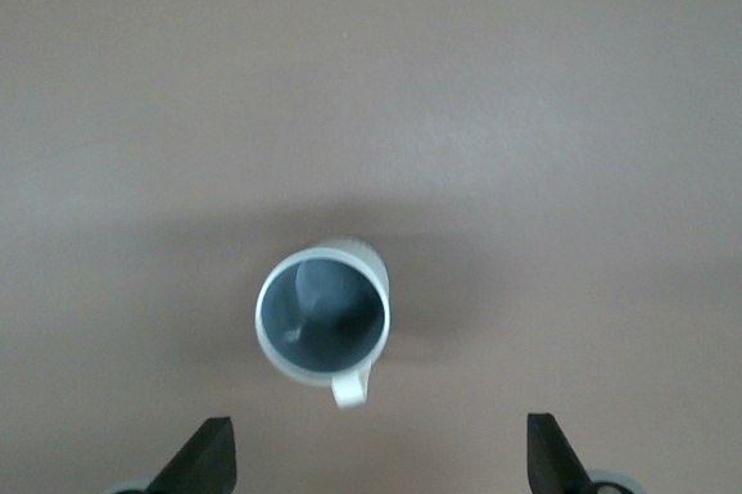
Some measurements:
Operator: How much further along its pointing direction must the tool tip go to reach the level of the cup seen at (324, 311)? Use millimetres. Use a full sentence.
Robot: The fingertips would come level with the cup seen at (324, 311) after a forward move of 231 mm.
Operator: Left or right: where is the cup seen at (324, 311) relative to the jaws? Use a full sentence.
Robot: Compared with the jaws, the cup seen at (324, 311) is off to the left.
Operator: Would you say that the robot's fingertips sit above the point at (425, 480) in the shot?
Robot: Yes.
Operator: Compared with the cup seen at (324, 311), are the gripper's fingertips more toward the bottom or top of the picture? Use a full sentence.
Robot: The gripper's fingertips are closer to the bottom edge than the cup seen at (324, 311).
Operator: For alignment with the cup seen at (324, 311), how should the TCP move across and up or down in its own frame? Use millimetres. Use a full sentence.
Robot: In the end effector's frame, pointing the fingers straight at the cup seen at (324, 311) calls for a shift of 58 mm left and 21 mm down.
